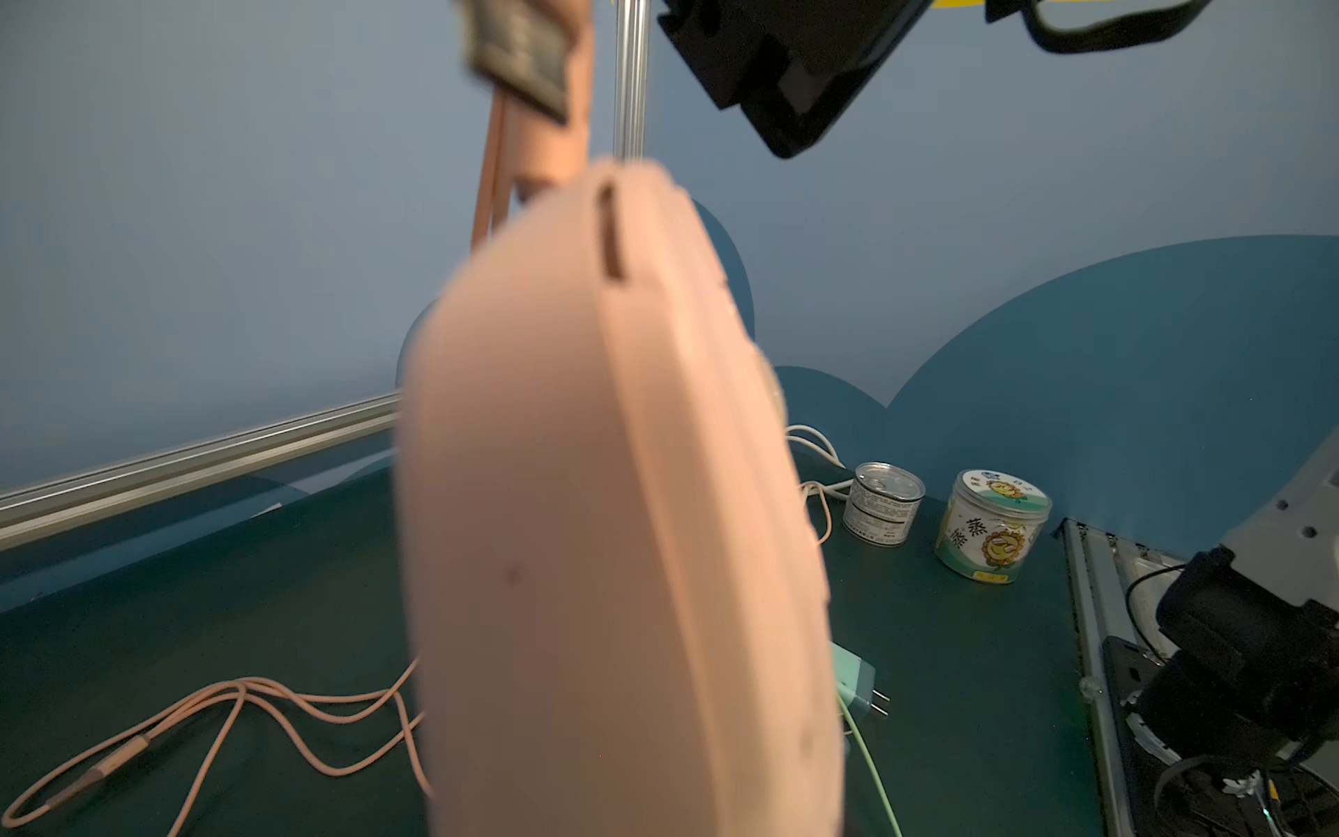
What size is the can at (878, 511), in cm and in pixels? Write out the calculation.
Real size ≈ 8.6 cm
Endpoints: (867, 541), (895, 467)
Size in the image = √((895 - 867)² + (541 - 467)²) = 79 px
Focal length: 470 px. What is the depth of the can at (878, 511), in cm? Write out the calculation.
Depth = focal length × real size / size in the image = 470 × 8.6 / 79 = 51.2 cm
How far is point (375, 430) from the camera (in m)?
0.52
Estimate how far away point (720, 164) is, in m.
0.67
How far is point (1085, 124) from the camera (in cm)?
47.5
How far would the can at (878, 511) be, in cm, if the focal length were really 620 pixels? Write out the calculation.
Depth = focal length × real size / size in the image = 620 × 8.6 / 79 = 67.5 cm
